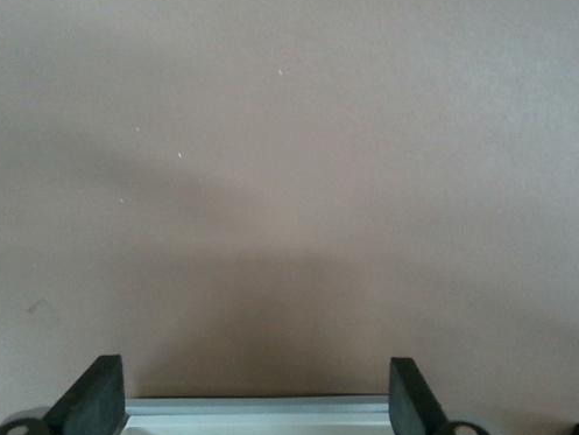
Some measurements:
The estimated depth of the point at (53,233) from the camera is 0.357 m.
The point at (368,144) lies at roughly 0.333 m from the camera.
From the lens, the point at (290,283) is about 0.368 m away.
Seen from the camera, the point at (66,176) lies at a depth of 0.342 m.
